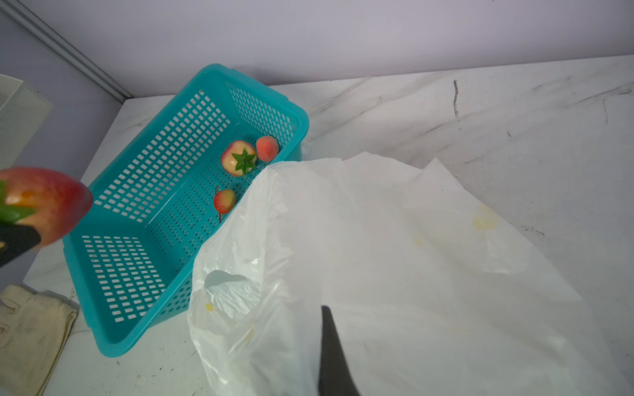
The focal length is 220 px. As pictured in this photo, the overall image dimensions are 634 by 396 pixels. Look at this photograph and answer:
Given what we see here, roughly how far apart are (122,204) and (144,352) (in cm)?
22.9

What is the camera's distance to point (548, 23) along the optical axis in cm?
31.4

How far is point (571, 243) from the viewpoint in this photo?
0.252 meters

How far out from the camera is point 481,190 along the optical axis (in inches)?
11.70

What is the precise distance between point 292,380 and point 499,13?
0.469 metres

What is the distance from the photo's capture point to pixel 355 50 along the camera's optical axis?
0.406 metres

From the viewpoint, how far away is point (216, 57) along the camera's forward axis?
1.573 feet

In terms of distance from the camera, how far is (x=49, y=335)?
39.2cm

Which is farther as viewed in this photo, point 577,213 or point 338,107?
point 338,107

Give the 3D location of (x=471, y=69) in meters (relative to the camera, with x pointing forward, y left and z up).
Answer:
(0.370, -0.263, 0.190)

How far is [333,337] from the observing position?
0.074 m

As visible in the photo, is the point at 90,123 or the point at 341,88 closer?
the point at 341,88

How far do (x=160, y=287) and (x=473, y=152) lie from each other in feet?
1.662

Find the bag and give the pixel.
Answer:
(411, 256)

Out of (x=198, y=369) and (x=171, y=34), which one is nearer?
(x=198, y=369)

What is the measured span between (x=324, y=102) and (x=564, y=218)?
0.374 m

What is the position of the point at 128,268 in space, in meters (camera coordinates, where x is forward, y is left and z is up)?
(0.344, 0.285, -0.112)

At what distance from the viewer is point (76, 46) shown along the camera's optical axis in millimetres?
536
